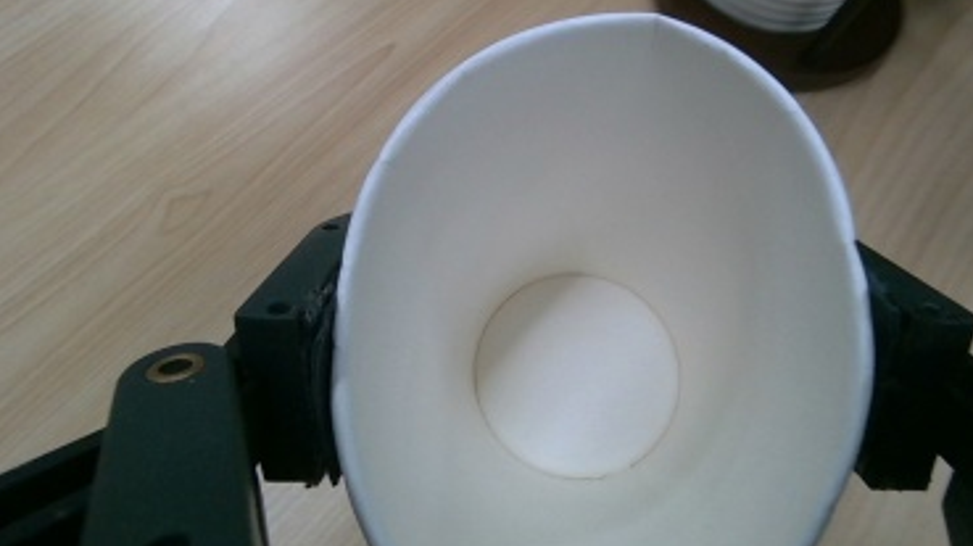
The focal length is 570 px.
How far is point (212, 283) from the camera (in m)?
0.188
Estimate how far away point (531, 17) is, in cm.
24.6
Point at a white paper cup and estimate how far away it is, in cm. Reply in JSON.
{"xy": [602, 370], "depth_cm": 13.4}
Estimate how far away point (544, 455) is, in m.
0.124
